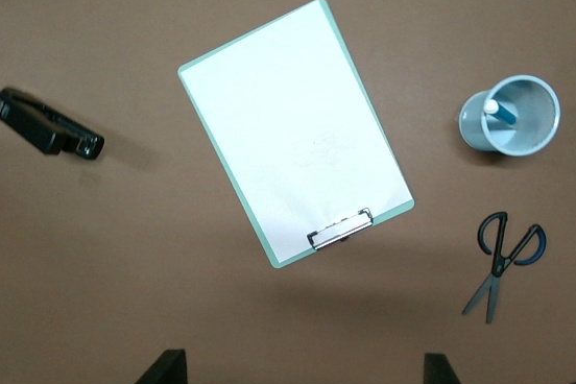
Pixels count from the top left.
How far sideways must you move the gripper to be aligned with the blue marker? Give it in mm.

186 millimetres to the right

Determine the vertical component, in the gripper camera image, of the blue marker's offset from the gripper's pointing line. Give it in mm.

143 millimetres up

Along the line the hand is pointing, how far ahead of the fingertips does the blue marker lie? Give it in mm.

291 millimetres

